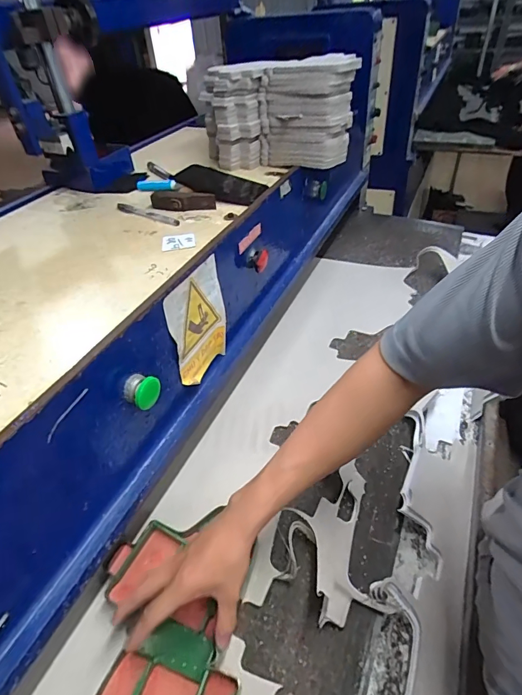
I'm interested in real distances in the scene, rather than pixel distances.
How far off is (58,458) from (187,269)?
26.7cm

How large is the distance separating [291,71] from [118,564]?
810mm

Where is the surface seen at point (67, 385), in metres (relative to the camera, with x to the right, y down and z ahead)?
(-0.183, 0.036, 0.388)

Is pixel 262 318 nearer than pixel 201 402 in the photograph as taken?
No

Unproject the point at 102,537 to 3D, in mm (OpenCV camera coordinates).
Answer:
(-183, 219, 472)

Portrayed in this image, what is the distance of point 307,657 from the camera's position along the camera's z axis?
0.474m

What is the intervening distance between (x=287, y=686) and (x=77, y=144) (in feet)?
2.894

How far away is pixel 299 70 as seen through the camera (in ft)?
2.295

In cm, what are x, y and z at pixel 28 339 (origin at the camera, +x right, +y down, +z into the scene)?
(-25.9, -0.9, 45.5)

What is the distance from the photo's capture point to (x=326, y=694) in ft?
1.469

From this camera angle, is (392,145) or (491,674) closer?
(491,674)

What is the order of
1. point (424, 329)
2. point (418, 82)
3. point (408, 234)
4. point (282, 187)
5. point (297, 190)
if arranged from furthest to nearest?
point (418, 82) > point (408, 234) > point (297, 190) > point (282, 187) > point (424, 329)

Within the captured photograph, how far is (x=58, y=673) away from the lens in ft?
1.538

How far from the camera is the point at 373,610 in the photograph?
50.3 centimetres

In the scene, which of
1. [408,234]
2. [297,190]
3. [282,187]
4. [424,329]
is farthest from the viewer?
[408,234]

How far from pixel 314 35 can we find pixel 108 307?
0.909m

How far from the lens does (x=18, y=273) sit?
0.559 m

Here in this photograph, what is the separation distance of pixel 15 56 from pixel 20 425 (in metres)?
0.608

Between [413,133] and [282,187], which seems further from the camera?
[413,133]

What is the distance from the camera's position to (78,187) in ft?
2.613

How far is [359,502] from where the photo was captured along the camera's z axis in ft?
1.979

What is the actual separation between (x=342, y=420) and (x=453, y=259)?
80.6 cm

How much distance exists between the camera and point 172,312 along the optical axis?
51.9 cm
